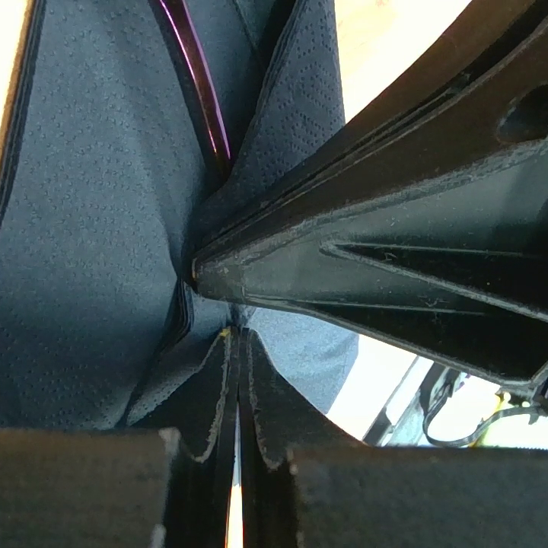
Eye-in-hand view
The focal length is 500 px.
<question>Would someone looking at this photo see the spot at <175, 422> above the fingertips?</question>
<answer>no</answer>
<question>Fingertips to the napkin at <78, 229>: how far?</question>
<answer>6.8cm</answer>
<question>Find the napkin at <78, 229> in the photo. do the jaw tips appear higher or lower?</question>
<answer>lower</answer>
